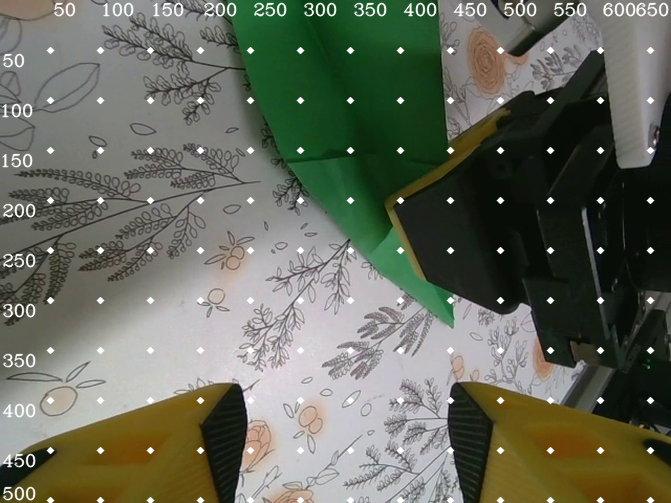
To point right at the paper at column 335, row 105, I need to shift 0.3 centimeters to the left and 5.4 centimeters up.
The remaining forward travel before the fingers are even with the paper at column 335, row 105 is 10.0 centimeters.
